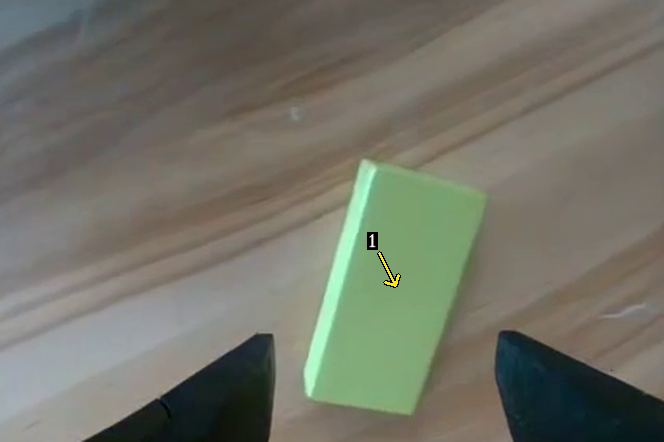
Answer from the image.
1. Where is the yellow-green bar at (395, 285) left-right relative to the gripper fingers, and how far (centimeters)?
Right: 0.3 cm.
